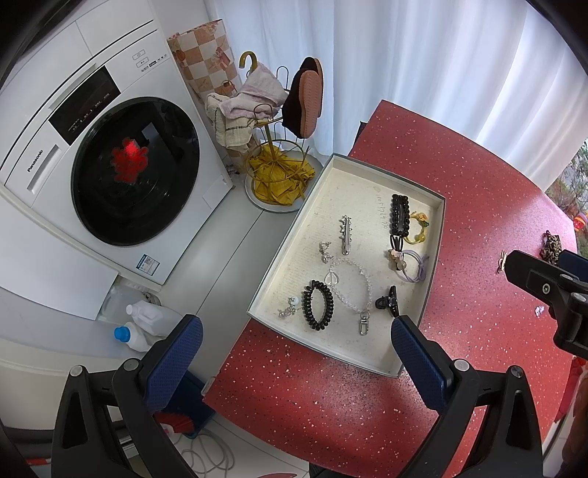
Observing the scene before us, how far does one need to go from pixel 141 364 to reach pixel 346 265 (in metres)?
0.284

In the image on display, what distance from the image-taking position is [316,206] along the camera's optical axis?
356mm

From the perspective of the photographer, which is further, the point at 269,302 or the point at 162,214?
the point at 162,214

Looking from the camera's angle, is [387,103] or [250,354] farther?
[387,103]

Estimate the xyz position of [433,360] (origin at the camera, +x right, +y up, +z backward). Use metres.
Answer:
(0.052, -0.041, -0.067)

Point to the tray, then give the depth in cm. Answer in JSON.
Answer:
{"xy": [380, 341], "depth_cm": 27.2}

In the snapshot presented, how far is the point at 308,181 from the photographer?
40.37 inches

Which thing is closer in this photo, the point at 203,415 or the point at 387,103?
the point at 387,103

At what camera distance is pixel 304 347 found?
283mm

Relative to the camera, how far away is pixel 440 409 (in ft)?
0.178

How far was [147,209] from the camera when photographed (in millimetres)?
636

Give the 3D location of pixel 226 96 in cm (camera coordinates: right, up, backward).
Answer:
(-24.0, 53.4, -62.6)

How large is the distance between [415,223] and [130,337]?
3.032 feet

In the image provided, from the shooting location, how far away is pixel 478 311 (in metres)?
0.267

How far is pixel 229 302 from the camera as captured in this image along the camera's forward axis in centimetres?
88.1

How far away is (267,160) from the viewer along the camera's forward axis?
104.1 cm

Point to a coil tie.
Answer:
(318, 304)

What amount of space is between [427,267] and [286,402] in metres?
0.275

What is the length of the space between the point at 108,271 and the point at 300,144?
972mm
